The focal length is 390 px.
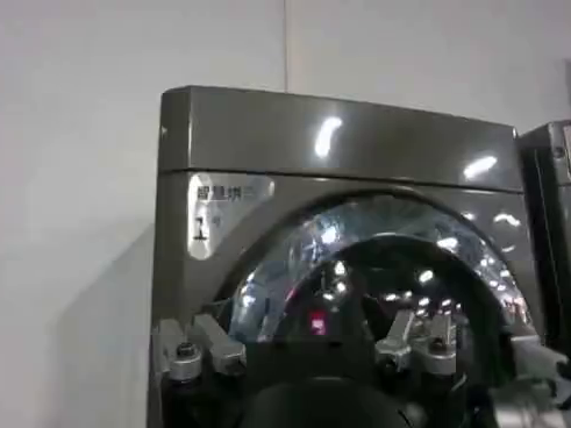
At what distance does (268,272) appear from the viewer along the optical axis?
52.5 cm

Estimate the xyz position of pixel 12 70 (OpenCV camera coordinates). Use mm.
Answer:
(-860, -451, 1201)

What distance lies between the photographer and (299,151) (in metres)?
0.586

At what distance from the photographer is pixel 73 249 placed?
1.144 metres

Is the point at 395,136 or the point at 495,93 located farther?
the point at 495,93

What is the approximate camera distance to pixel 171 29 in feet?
4.585

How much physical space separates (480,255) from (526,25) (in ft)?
6.663

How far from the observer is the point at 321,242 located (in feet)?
1.803

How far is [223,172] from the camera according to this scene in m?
0.551

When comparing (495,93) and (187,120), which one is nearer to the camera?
(187,120)

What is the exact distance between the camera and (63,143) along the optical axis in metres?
1.200

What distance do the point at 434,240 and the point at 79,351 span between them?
3.354 ft

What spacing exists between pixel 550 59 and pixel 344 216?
7.068 feet

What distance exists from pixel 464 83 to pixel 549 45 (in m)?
0.689

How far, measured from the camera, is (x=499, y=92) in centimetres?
188.1

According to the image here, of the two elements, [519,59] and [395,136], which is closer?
[395,136]

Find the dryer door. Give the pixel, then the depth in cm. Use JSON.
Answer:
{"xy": [378, 262], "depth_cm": 59.3}

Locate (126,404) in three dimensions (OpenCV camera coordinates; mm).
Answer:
(-462, 551, 1098)
